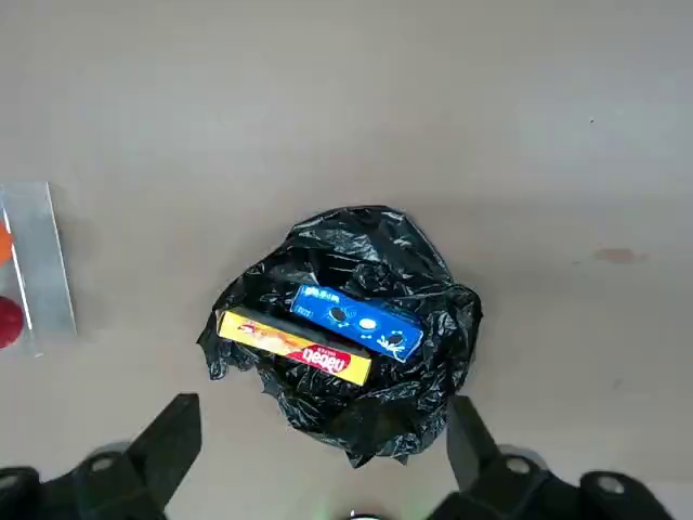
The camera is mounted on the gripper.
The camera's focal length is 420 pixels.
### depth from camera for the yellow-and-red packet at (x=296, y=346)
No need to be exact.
~54 centimeters.

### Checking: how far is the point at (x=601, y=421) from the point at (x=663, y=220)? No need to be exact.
~32 centimeters.

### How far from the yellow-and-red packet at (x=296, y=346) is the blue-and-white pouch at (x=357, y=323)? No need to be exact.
~9 centimeters.

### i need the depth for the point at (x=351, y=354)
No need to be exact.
~54 centimeters.

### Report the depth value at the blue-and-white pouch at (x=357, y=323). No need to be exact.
~56 centimeters.

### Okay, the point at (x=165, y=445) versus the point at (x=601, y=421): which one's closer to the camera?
The point at (x=165, y=445).

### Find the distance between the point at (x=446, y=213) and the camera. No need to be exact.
~59 centimeters.

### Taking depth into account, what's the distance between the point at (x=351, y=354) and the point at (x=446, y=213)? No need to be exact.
~23 centimeters.

